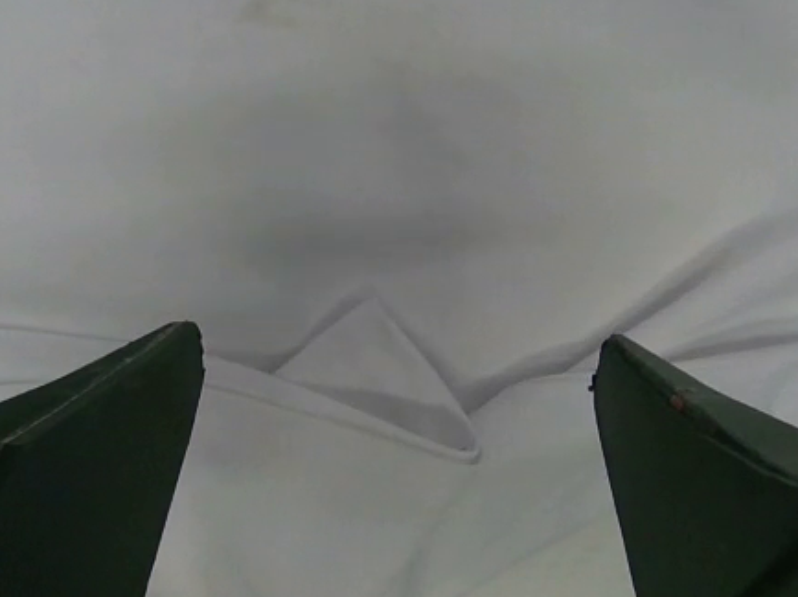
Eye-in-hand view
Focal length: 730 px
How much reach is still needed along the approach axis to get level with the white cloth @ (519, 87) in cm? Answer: Around 10.7 cm.
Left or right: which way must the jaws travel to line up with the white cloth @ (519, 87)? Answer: Right.
